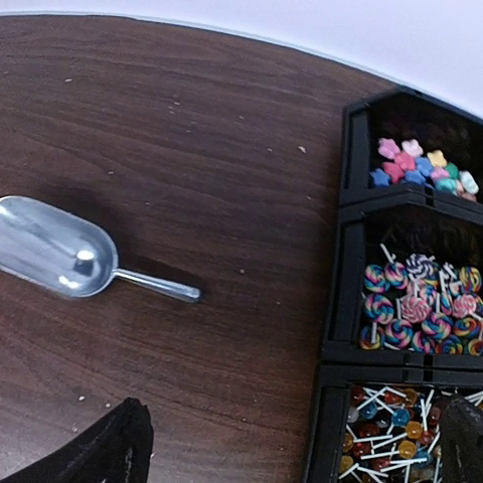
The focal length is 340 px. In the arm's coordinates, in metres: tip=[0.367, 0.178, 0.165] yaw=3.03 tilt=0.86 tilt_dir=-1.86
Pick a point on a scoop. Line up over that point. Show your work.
Scoop: pixel (25, 236)
Going straight down, the gripper lands at: (253, 400)
Error right in the picture ≈ -0.170 m
Error up in the picture ≈ 0.095 m
Picture right, in the arm's axes = (cos(yaw), sin(yaw)) = (cos(3.03), sin(3.03)) = (-0.994, 0.111)
Picture up, in the arm's axes = (-sin(yaw), cos(yaw)) = (-0.111, -0.994)
Move = error right × picture right + error up × picture up = -0.170 × (-0.994, 0.111) + 0.095 × (-0.111, -0.994) = (0.158, -0.113) m
Goal = tip + move = (0.367, 0.178) + (0.158, -0.113) = (0.525, 0.065) m
Length of the move = √(0.158² + (-0.113)²) = 0.194 m
Lined up to begin with (within 0.02 m)? 0.194 ≥ 0.02, so no
